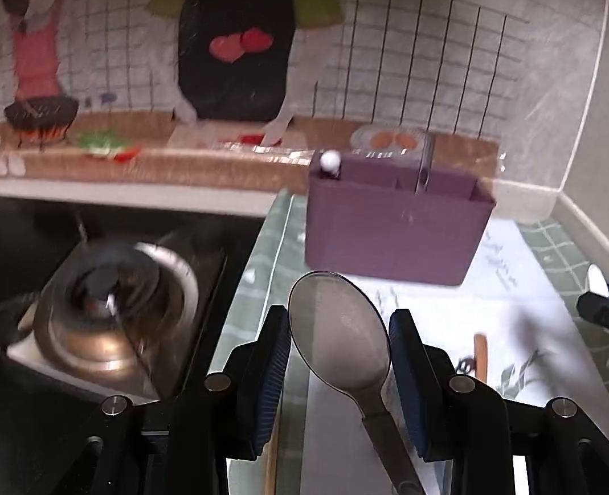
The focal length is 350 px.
Seen from the camera, the point at 141,36 lies at a depth of 39.7 centimetres.
Looking at the point at 296,389 and the point at 588,281, the one further back is the point at 296,389.
Of the point at 164,361 and the point at 437,455, nearest the camera position is the point at 437,455.
From where the picture was taken, the point at 436,323 is about 32.3 centimetres away.
The Euclidean distance from the point at 437,455 to the point at 141,36 measures 54.8 centimetres.
The camera is separated from the point at 398,232 by 33.4 centimetres.
